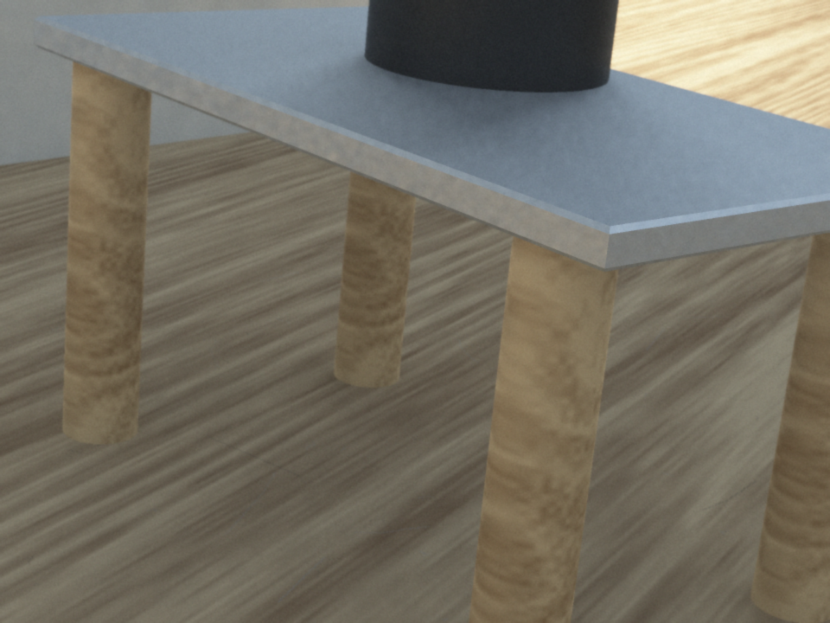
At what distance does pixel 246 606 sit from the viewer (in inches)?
14.43

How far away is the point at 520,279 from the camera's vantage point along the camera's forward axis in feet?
0.989

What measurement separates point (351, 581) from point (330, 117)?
0.108 metres

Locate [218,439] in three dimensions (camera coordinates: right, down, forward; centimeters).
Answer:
(-5.2, 3.4, 45.1)

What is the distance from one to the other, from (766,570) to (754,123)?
101mm

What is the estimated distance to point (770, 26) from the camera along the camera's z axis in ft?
4.268

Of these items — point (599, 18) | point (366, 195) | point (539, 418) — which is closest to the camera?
point (539, 418)

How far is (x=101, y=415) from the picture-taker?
1.439ft

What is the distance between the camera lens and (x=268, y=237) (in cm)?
63.5

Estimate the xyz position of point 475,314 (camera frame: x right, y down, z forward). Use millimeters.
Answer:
(20, 1, 571)

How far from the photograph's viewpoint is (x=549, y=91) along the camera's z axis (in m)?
0.389

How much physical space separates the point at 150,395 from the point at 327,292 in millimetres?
116

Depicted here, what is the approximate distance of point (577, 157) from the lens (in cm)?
32.8

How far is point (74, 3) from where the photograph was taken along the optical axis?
0.704 m

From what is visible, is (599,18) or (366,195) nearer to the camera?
(599,18)

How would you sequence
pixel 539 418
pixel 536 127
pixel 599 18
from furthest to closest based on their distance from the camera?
pixel 599 18, pixel 536 127, pixel 539 418

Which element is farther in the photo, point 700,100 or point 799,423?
point 700,100

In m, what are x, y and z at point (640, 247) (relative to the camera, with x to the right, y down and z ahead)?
(0.038, -0.011, 0.287)

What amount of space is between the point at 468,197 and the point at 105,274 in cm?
14.9

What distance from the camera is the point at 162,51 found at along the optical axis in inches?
15.49

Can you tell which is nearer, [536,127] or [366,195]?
[536,127]

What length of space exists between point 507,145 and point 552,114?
36mm

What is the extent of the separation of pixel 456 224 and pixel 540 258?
0.380 metres
